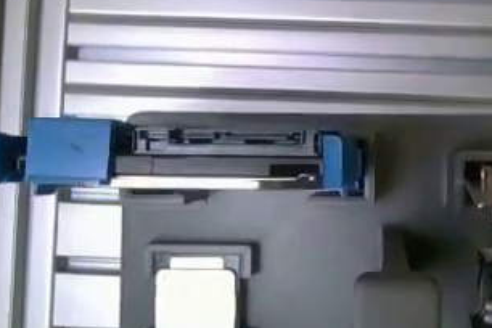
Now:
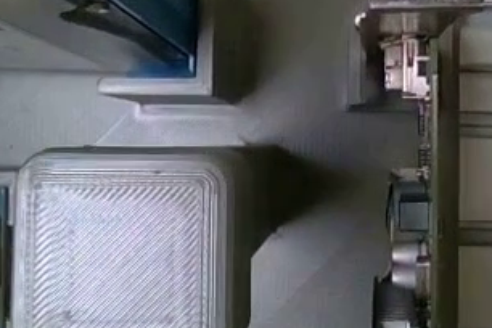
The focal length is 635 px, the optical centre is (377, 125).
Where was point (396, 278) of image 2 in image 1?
[486, 319]
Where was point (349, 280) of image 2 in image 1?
[448, 312]
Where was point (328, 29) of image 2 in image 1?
[434, 152]
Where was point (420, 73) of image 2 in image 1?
out of view
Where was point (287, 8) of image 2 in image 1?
[407, 138]
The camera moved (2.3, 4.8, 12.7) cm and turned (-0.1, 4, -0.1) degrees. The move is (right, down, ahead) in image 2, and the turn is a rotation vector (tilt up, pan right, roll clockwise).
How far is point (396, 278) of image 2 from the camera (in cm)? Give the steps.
Match in image 1: (486, 319)
Lens distortion: small
Without the rotation = (486, 319) rotated by (0.1, -4, 0.1) degrees = (440, 316)
Shift in x = 440 - 396 = 44 px
Pixels from centre = 440 - 377 = 63 px
Depth = (focal length * move right - pixels from centre * move ahead) / shift = (635 * 2.3 - 63 * 12.7) / 44 = (1460.5 - 800.1) / 44 = 660.4 / 44 = 15.0 cm
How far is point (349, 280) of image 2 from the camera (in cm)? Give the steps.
Match in image 1: (448, 312)
Lens distortion: small
Without the rotation = (448, 312) rotated by (0.1, -4, 0.1) degrees = (403, 310)
Shift in x = 403 - 349 = 54 px
Pixels from centre = 403 - 377 = 26 px
Depth = (focal length * move right - pixels from centre * move ahead) / shift = (635 * 2.3 - 26 * 12.7) / 54 = (1460.5 - 330.2) / 54 = 1130.3 / 54 = 20.9 cm
